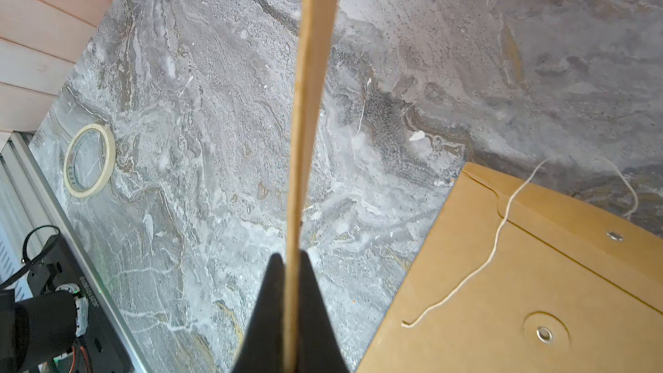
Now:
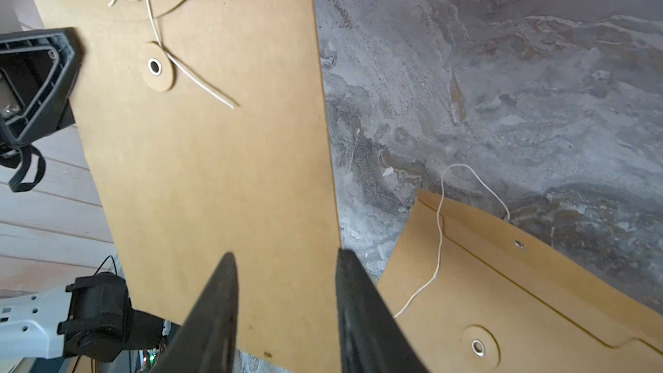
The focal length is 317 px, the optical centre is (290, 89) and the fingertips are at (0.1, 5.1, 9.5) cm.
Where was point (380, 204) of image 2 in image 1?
[407, 175]
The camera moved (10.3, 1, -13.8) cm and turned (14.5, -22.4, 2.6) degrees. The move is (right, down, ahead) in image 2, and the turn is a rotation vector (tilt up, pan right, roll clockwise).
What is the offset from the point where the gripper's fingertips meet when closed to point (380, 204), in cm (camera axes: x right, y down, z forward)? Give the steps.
Match in image 1: (407, 175)
Lens distortion: small
Without the rotation = (407, 175) rotated by (-14.5, 22.4, -2.6) degrees = (623, 303)
Disparity in x = 623 − 380 = 243 px
Pixels from centre = 623 − 290 = 333 px
Depth = (focal length × move right − pixels from centre × move ahead) ÷ disparity = (317 × 10.3 − 333 × (-13.8)) ÷ 243 = (3265.1 − (-4595.4)) ÷ 243 = 7860.5 ÷ 243 = 32.3 cm
Right of the camera ≈ 9.2 cm
Down from the camera ≈ 11.0 cm
From the fingertips = (right, down, depth) − fingertips = (9.2, 11.0, 32.3) − (0.1, 5.1, 9.5) = (9.1, 5.9, 22.8) cm
Between the fingers? no
